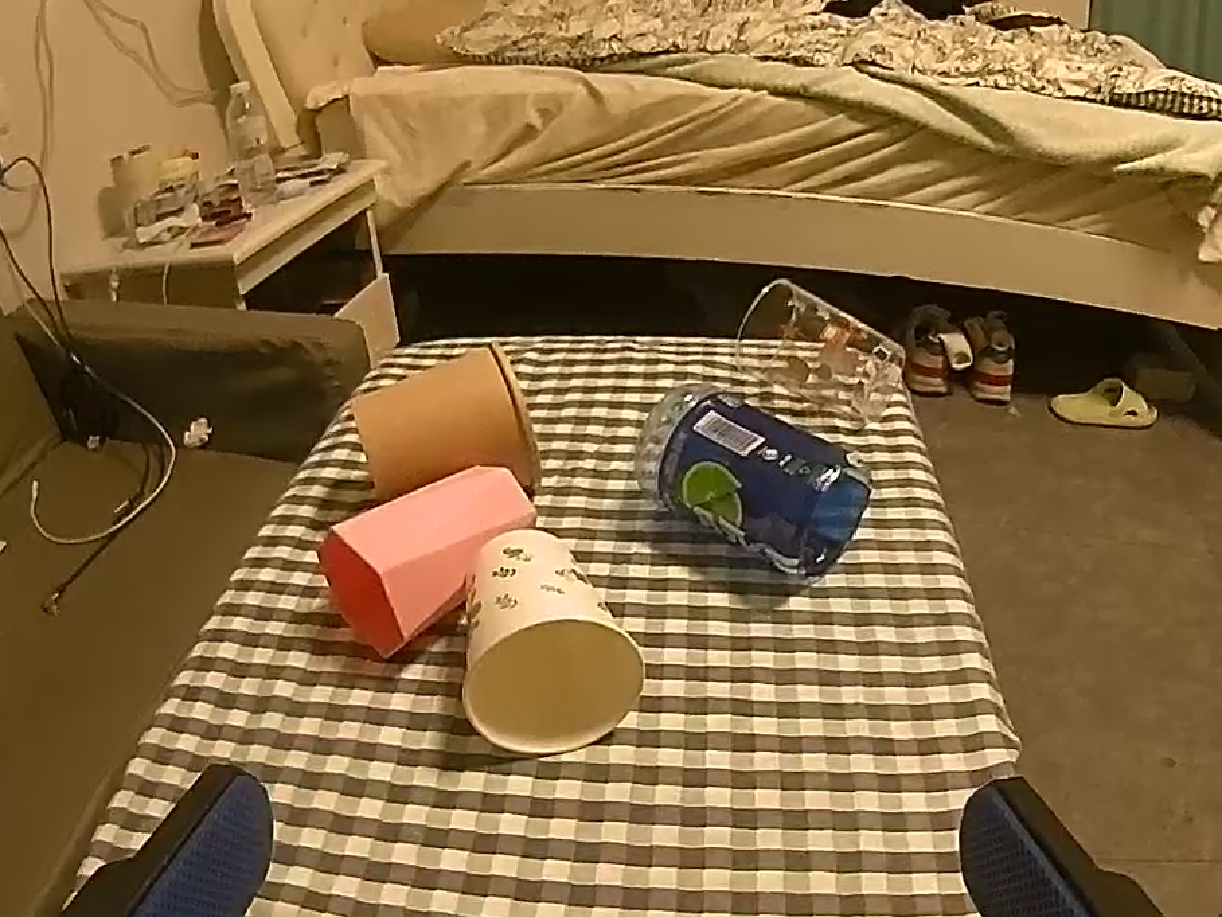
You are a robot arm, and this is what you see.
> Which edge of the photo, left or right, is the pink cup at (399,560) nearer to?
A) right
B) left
B
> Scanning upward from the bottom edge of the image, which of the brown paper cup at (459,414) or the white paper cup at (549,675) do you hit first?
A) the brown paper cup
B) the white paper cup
B
